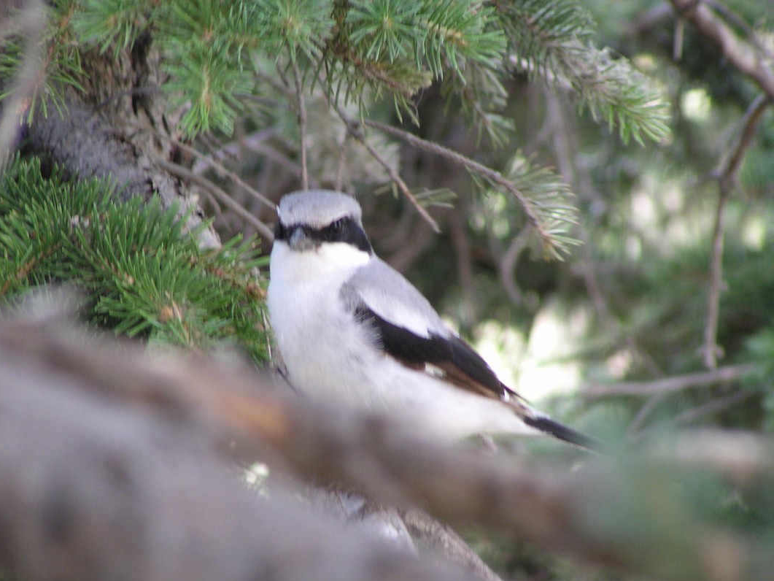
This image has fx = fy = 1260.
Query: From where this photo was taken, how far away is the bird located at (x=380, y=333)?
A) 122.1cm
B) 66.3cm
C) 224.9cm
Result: B)
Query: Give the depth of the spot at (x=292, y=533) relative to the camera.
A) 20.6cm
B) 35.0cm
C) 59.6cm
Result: B)
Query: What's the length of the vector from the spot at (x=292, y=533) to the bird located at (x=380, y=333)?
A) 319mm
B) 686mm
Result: A)
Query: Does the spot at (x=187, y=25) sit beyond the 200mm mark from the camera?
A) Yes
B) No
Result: A)
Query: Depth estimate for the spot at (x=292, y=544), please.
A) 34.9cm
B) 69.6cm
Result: A)
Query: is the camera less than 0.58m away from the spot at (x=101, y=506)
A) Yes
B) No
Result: A)
